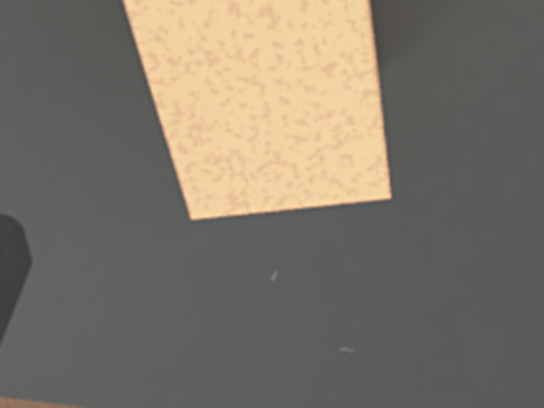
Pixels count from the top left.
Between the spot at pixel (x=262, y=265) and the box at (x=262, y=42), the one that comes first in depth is the box at (x=262, y=42).
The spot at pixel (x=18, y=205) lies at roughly 29.8 cm from the camera.
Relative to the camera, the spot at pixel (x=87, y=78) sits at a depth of 26.2 cm.
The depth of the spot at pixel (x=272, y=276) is 31.4 cm.
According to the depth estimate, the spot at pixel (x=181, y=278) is 31.7 cm from the camera.
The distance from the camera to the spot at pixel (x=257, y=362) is 34.6 cm.
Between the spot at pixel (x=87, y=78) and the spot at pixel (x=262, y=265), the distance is 9.8 cm.
